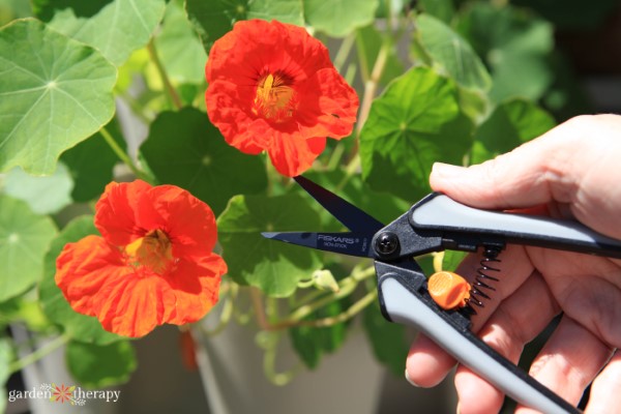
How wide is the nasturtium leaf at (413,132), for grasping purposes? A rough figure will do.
0.05 m
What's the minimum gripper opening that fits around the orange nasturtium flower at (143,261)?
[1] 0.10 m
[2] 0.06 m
2
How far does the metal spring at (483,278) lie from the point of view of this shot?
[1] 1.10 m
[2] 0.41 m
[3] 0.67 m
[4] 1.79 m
2
